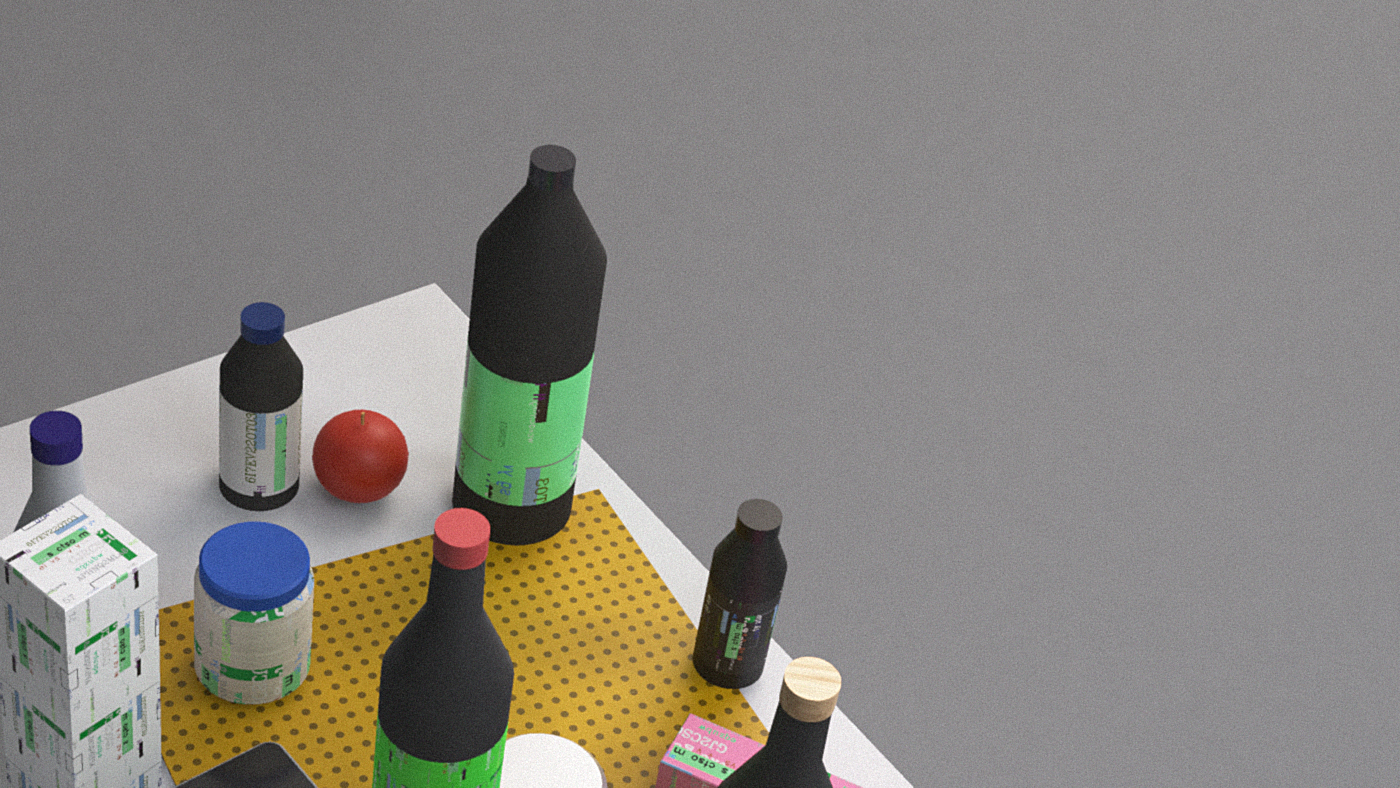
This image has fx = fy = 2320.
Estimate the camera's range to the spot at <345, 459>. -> ~1.64 m
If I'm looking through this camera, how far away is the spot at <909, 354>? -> ~3.19 m
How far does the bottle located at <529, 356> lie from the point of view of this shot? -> ~1.56 m
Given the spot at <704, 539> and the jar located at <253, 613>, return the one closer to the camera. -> the jar located at <253, 613>
